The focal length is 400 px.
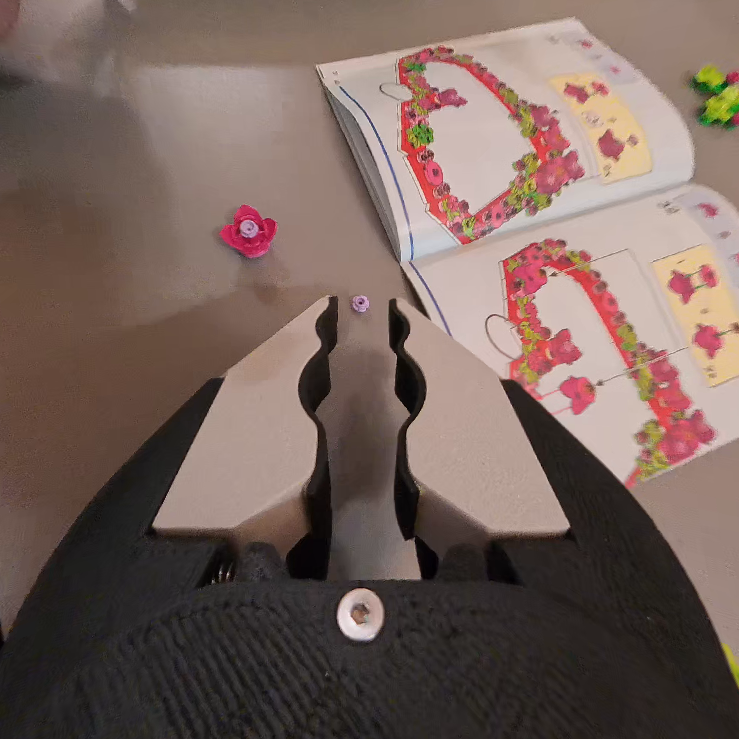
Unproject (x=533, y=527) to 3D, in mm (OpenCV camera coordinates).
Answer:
(26, 25, 66)

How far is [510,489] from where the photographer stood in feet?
0.236

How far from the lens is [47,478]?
0.151 meters

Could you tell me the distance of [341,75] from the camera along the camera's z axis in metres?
0.203

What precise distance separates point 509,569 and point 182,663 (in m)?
0.045

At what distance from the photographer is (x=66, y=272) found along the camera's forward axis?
169 mm

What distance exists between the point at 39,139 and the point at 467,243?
21.1 centimetres

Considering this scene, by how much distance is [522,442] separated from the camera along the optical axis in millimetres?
81

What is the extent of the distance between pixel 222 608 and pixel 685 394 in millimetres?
206

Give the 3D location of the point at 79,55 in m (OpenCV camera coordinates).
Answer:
(-0.151, -0.164, 0.193)

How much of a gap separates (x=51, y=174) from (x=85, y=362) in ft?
0.312

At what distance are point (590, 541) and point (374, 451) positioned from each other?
0.106 metres

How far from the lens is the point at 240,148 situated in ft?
0.625

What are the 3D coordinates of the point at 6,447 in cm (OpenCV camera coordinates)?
(-13.6, 2.8, 15.2)

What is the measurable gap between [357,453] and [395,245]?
9.4 centimetres

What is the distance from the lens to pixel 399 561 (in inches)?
6.18

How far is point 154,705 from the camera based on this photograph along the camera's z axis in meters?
0.046

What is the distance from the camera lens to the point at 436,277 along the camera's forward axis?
179mm
